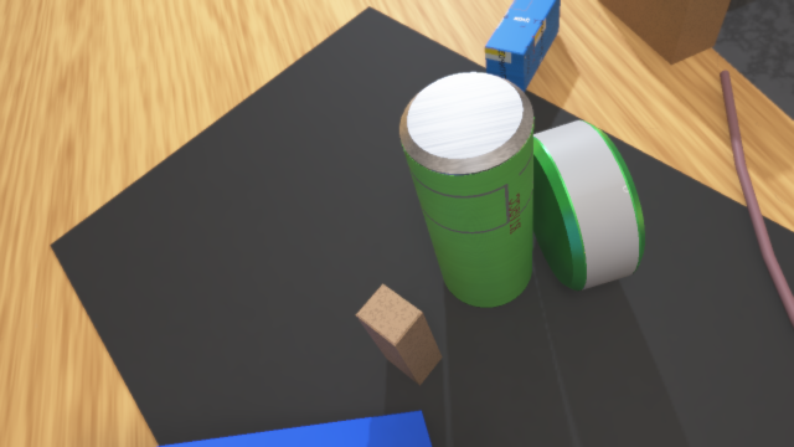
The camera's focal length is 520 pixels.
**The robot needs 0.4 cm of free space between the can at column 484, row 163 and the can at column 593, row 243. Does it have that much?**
Yes.

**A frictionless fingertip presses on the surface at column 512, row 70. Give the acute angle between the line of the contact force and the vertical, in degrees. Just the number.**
90

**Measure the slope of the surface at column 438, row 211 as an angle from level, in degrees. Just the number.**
90

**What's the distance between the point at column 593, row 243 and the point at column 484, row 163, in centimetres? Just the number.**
8.0

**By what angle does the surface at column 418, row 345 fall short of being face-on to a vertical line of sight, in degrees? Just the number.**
90

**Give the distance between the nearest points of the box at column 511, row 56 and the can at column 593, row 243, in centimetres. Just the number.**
8.7

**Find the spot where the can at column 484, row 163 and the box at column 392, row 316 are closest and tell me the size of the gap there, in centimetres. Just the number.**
3.2

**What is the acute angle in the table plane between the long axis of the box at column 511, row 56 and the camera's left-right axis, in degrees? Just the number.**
60

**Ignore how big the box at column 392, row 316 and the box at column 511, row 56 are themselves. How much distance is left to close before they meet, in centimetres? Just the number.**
19.7

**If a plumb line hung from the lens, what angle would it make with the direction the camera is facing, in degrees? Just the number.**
35

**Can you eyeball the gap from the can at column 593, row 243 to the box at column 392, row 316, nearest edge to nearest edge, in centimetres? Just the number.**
7.4

